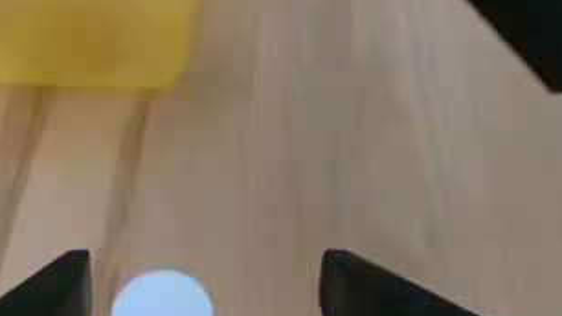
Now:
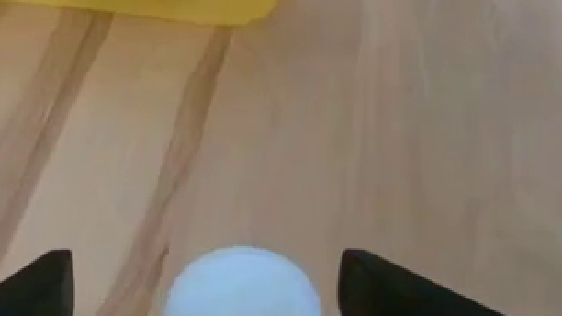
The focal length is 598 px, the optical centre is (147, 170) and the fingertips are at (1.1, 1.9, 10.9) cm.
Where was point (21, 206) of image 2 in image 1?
[1, 251]
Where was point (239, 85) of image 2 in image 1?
[162, 135]
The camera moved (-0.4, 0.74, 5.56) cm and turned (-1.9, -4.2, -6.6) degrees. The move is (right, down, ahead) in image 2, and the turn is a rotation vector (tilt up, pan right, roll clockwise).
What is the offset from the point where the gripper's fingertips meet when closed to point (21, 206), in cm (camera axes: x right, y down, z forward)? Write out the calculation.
In image 1: (1, 251)
Lens distortion: small
With the camera's turn undone = (1, 251) rotated by (1.9, 4.2, 6.6) degrees = (40, 215)
Disparity in x = 40 - 21 = 19 px
Pixels from centre = 40 - 147 = -107 px
Depth = (focal length * move right - pixels from centre * move ahead) / disparity = (598 * (-0.4) - (-107) * 5.56) / 19 = (-239.2 - (-594.92)) / 19 = 355.72 / 19 = 18.7 cm
Right of the camera = (x - centre x) * depth / focal length = (21 - 147) * 18.7 / 598 = -3.9 cm
Down from the camera = (y - centre y) * depth / focal length = (206 - 170) * 18.7 / 598 = 1.1 cm
From the fingertips = (right, down, depth) - fingertips = (-3.9, 1.1, 18.7) - (1.1, 1.9, 10.9) = (-5.0, -0.8, 7.8) cm
Would the fingertips close on that exact spot? no
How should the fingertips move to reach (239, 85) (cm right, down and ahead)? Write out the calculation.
In image 1: (162, 135)
Lens distortion: small
With the camera's turn undone = (162, 135) rotated by (1.9, 4.2, 6.6) degrees = (211, 119)
Disparity in y = 119 - 85 = 34 px
Pixels from centre = 119 - 170 = -51 px
Depth = (focal length * move down - pixels from centre * move ahead) / disparity = (598 * 0.74 - (-51) * 5.56) / 34 = (442.52 - (-283.56)) / 34 = 726.08 / 34 = 21.4 cm
Right of the camera = (x - centre x) * depth / focal length = (239 - 147) * 21.4 / 598 = 3.3 cm
Down from the camera = (y - centre y) * depth / focal length = (85 - 170) * 21.4 / 598 = -3.0 cm
From the fingertips = (right, down, depth) - fingertips = (3.3, -3.0, 21.4) - (1.1, 1.9, 10.9) = (2.2, -4.9, 10.5) cm
Would the fingertips close on that exact spot? no
